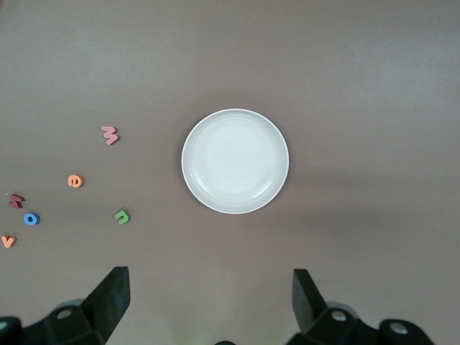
> 11 cm: is the plate wider than that?
Yes
